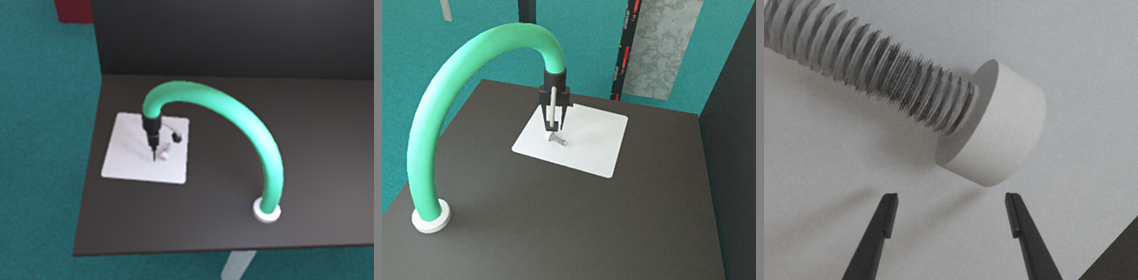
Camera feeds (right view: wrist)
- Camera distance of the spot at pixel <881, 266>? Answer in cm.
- 16.0 cm.
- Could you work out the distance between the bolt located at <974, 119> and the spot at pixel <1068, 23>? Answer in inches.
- 2.0 in.
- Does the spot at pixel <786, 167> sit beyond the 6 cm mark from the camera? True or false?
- True.
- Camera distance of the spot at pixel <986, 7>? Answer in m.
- 0.086 m.
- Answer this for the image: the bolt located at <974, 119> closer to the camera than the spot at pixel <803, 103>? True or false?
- True.
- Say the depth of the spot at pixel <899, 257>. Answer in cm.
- 15.6 cm.
